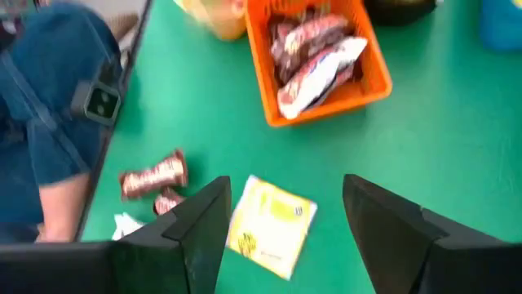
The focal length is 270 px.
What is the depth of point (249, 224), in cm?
27.6
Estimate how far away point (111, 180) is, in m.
0.35
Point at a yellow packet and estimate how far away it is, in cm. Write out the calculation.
Position in the image: (272, 222)
Opposite edges: (254, 261), (285, 191)
Size in pixels = √((285 − 254)² + (261 − 191)²) = 77 px
Real size ≈ 7.8 cm
Distance = focal length × real size / size in pixels = 270 × 7.8 / 77 = 27.4 cm
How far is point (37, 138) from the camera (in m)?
0.41
